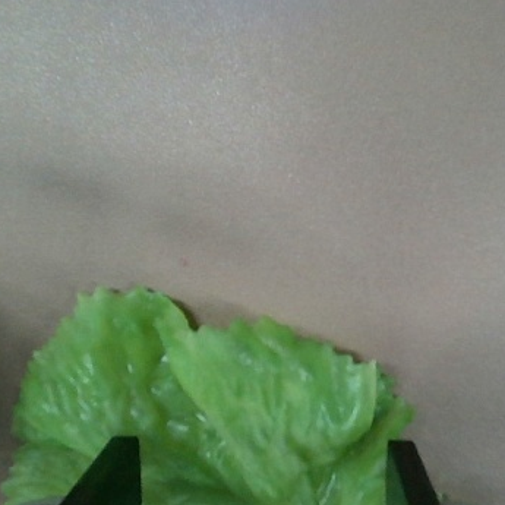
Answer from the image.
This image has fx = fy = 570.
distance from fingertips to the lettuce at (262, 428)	0.023 meters
